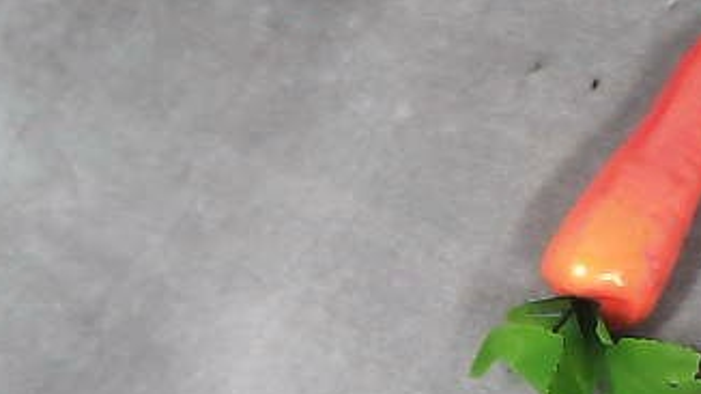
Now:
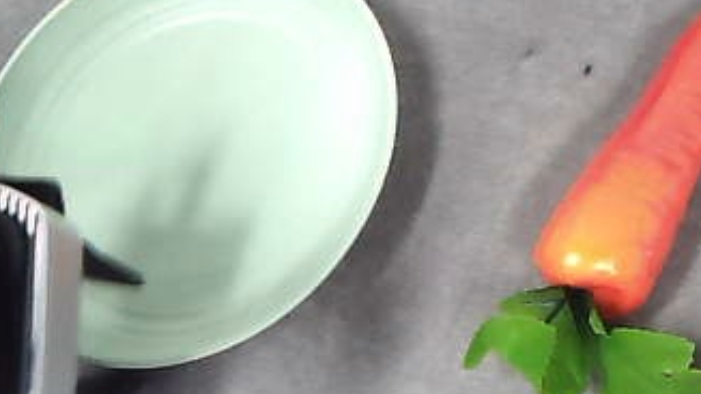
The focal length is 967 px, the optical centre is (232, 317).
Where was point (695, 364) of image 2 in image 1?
out of view
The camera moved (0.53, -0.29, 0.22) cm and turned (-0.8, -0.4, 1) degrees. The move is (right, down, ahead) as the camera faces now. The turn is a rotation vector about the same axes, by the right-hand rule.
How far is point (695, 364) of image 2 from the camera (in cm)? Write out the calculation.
In image 1: out of view, so can't triangulate
Depth by eye ≈ 33.1 cm
